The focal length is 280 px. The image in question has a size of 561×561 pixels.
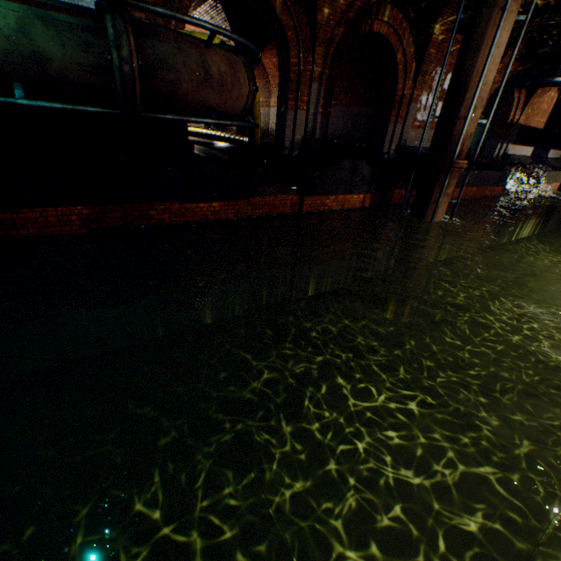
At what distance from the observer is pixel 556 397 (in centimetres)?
824

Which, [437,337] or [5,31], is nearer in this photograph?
[5,31]

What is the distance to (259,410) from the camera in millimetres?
6871

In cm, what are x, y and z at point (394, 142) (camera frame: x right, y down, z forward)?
(485, -585, 1189)

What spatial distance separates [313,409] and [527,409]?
606 cm

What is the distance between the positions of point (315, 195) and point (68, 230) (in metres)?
5.92

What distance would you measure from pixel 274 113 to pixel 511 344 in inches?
729

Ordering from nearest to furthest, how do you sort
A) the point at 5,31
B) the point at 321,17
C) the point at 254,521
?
the point at 5,31, the point at 254,521, the point at 321,17

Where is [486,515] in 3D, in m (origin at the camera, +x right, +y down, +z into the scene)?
(3.95, 4.52, 5.39)

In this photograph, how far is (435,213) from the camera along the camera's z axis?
8242 mm

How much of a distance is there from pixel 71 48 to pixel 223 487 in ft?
23.0

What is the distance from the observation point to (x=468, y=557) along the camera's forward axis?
479 cm

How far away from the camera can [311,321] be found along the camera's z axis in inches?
374

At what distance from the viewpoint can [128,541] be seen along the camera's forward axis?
4.70m

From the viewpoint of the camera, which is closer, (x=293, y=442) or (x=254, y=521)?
(x=254, y=521)

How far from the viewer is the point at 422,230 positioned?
8828 millimetres

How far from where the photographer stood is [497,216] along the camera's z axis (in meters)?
16.1

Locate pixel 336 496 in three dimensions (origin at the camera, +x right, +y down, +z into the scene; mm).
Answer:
(1098, 4261, 5531)

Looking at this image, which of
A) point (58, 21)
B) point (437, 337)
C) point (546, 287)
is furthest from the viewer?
point (546, 287)

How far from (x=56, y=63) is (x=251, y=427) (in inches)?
272

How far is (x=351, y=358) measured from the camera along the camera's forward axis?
8758mm

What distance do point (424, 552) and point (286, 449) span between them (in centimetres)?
291

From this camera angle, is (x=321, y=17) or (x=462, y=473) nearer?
(x=462, y=473)
